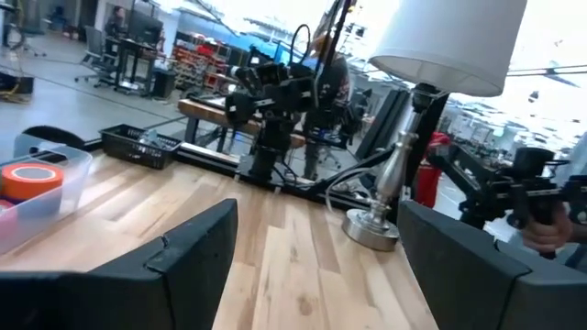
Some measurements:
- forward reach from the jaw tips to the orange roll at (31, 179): 10.0 inches
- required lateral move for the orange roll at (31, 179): left
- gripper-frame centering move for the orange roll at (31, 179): left by 13.9 inches and down by 3.5 inches
